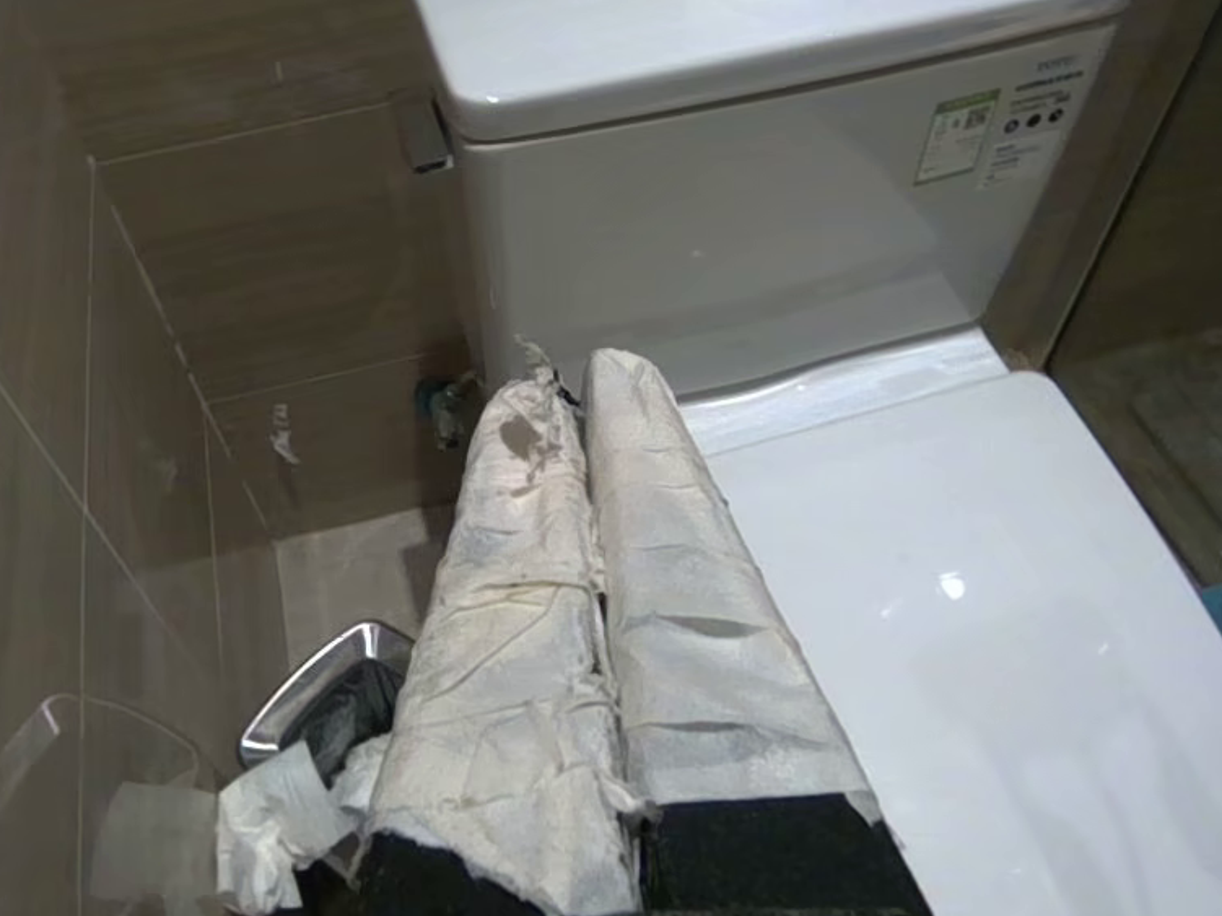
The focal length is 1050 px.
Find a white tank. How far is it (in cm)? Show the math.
Position in the image: (759, 160)
Edges: (466, 194), (1094, 76)
Apparent size = √((1094 - 466)² + (194 - 76)²) = 639 px
Physical size ≈ 40.3 cm
Depth = focal length · physical size / apparent size = 1050 · 40.3 / 639 = 66.2 cm
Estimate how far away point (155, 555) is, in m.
0.78
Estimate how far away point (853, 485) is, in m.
0.74
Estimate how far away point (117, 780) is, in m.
0.58
